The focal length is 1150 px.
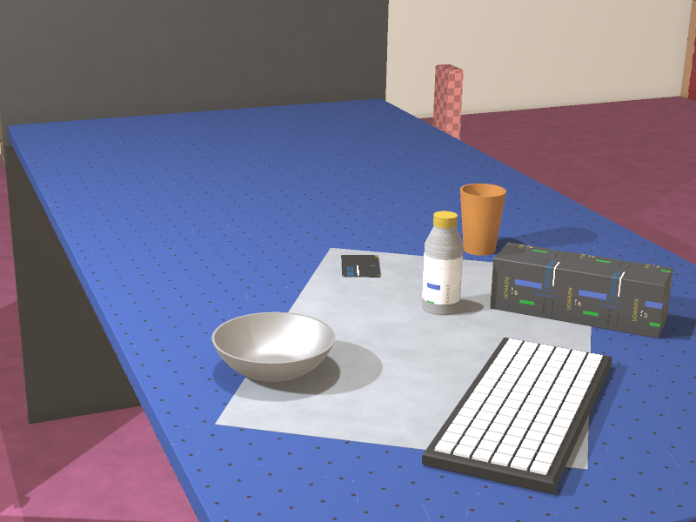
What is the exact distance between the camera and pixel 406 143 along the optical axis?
2.271m

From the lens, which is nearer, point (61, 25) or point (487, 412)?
point (487, 412)

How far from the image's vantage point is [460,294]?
4.867 feet

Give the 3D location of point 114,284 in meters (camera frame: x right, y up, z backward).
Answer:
(-0.315, -0.031, -1.550)

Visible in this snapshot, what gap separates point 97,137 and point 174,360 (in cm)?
104.7

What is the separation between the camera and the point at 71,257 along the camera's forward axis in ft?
5.506

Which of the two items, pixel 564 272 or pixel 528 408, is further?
pixel 564 272

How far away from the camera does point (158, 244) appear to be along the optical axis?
170.0 centimetres

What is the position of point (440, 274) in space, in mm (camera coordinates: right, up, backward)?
(117, -17, -1450)

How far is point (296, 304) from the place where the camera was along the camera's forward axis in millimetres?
1496

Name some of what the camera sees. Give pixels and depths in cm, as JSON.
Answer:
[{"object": "bottle", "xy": [443, 266], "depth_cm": 144.6}, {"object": "keyboard", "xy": [521, 415], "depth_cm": 118.7}]

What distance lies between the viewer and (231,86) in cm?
249.5

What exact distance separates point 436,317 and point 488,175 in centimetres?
66.2

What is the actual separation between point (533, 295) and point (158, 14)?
1.246 meters

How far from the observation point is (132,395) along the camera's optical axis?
2.656m

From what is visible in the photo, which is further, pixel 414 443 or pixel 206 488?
pixel 414 443

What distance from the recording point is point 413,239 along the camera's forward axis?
1.739 meters

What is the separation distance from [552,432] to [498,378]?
5.03 inches
